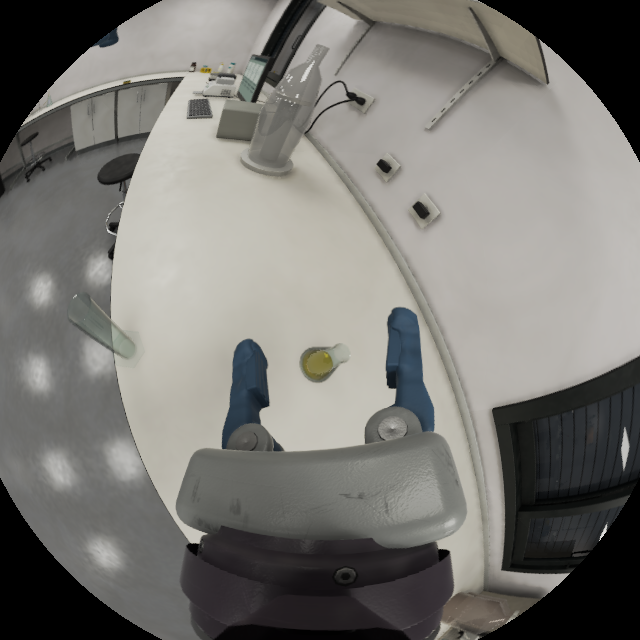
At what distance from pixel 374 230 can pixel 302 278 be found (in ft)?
1.301

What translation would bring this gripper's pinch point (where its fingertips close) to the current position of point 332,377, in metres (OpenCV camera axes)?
(0.023, 0.105, 0.298)

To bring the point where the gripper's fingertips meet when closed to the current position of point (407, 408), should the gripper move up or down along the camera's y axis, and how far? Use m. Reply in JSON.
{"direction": "down", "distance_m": 0.019}

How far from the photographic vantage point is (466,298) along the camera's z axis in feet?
1.678

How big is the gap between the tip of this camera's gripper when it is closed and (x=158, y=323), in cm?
34.1

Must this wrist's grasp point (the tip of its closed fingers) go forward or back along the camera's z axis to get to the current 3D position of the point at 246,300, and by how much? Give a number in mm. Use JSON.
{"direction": "forward", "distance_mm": 278}

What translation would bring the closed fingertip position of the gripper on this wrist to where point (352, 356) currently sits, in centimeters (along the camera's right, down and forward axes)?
(6.9, 6.9, 33.8)

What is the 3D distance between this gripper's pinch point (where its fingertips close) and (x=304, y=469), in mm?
86

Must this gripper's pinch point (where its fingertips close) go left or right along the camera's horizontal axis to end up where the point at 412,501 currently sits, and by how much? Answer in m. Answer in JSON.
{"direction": "right", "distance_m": 0.016}

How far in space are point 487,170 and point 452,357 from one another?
56.5 centimetres

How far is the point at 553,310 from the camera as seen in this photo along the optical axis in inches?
11.71

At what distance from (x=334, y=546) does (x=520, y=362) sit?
0.658 meters

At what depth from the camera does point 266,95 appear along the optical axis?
1070 mm

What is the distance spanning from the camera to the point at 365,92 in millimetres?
508

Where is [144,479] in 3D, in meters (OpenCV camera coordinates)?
(-0.960, 0.873, 0.654)

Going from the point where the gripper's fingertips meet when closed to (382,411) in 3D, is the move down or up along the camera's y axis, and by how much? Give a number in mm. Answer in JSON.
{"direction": "down", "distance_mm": 19}

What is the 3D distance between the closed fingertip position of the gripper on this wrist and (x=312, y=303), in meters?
0.348

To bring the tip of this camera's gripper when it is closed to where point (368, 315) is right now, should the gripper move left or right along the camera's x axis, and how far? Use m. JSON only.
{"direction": "right", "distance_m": 0.119}

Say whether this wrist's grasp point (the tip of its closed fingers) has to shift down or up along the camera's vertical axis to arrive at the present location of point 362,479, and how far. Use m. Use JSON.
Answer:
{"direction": "down", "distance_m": 0.022}

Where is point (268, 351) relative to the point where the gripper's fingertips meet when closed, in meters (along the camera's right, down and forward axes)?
(-0.096, 0.047, 0.261)
